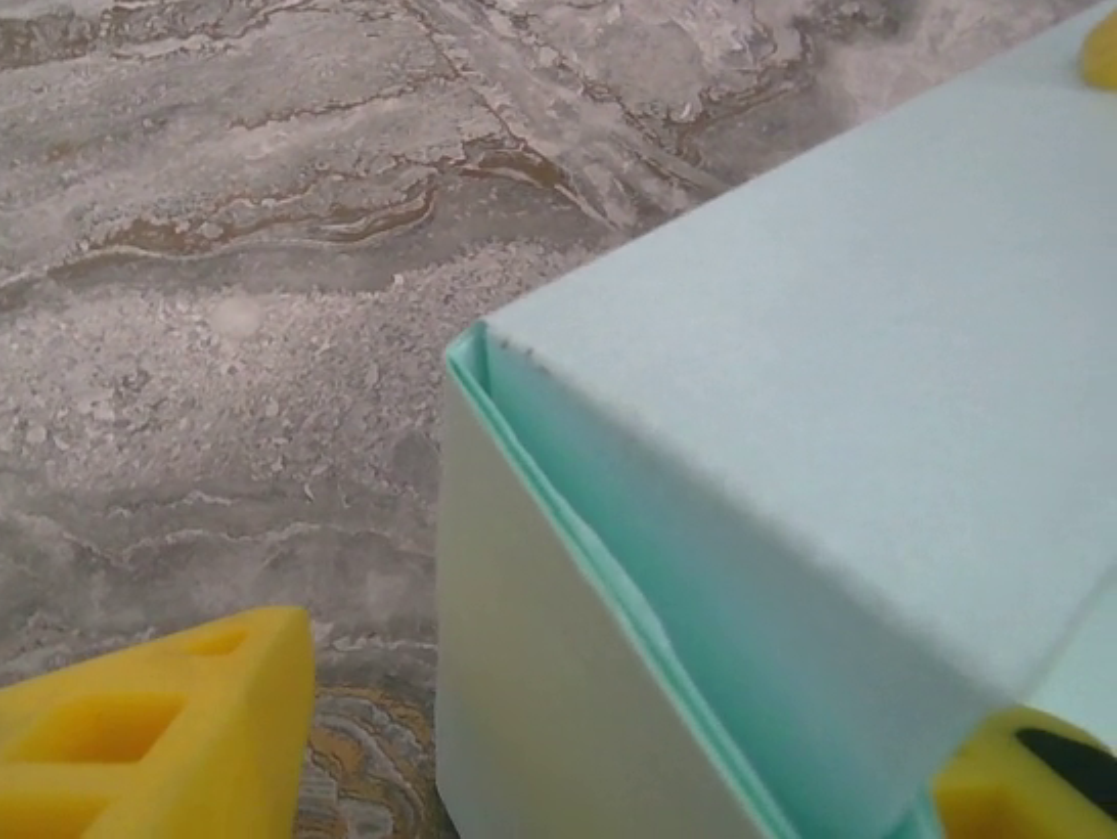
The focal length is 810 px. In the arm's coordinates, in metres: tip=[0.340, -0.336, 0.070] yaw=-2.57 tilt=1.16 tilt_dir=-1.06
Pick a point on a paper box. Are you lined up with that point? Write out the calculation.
Paper box: pixel (778, 506)
Going straight down, the gripper lands at: (483, 651)
Error right in the picture ≈ 0.009 m
Error up in the picture ≈ -0.012 m (measured in the arm's xy plane; from this camera angle, the point appears above the landing spot)
Picture right, in the arm's axes = (cos(yaw), sin(yaw)) = (cos(-2.57), sin(-2.57)) = (-0.841, -0.541)
Picture up, in the arm's axes = (-sin(yaw), cos(yaw)) = (0.541, -0.841)
Move = error right · picture right + error up · picture up = 0.009 · (-0.841, -0.541) + (-0.012) · (0.541, -0.841) = (-0.014, 0.005) m
Goal = tip + move = (0.340, -0.336) + (-0.014, 0.005) = (0.326, -0.331) m
Distance to move = √((-0.014)² + 0.005²) = 0.015 m
Lined up (within 0.02 m)? 0.015 < 0.02, so yes
